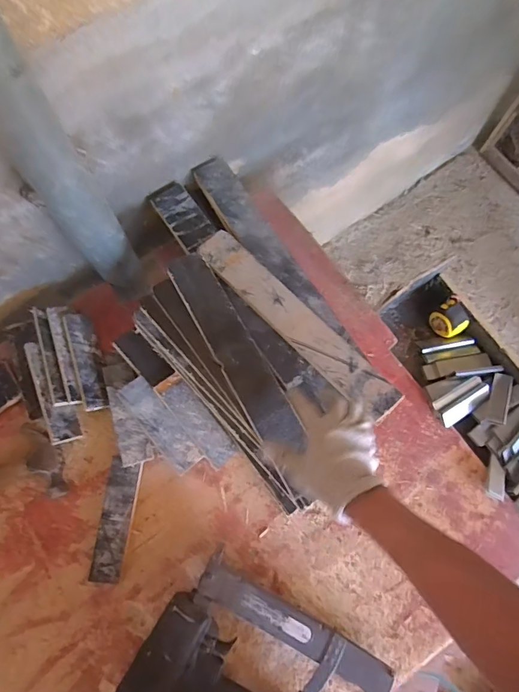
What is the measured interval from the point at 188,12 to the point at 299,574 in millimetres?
787

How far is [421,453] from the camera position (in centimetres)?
72.5

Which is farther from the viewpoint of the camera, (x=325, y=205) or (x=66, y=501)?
(x=325, y=205)

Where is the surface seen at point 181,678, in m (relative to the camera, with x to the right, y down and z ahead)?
(-0.102, 0.433, 0.571)

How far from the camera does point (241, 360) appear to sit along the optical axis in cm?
63.8

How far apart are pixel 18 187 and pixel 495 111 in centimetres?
149.6

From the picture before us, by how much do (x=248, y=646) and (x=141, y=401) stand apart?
39.6 cm

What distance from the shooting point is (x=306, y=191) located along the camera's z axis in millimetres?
1110

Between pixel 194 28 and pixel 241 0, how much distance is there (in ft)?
0.25

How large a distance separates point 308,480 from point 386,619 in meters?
0.31

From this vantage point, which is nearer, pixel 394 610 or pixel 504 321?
pixel 394 610

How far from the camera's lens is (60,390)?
2.345ft

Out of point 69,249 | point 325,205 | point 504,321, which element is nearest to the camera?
point 69,249

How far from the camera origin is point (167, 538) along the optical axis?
687mm

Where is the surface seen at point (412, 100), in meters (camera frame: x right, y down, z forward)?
(0.381, -0.613, 1.094)

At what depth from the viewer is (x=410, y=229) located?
1.50 meters

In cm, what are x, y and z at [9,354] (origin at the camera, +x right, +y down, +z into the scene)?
(-43.2, 1.5, 75.9)

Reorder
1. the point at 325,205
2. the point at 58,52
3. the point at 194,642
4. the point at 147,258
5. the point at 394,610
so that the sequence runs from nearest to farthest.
1. the point at 58,52
2. the point at 194,642
3. the point at 394,610
4. the point at 147,258
5. the point at 325,205

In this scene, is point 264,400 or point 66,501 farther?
point 66,501

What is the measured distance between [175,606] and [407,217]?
1.37 m

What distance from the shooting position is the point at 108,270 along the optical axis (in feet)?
2.53

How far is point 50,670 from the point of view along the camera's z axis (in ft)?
2.07

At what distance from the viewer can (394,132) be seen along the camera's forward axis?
117.0 cm
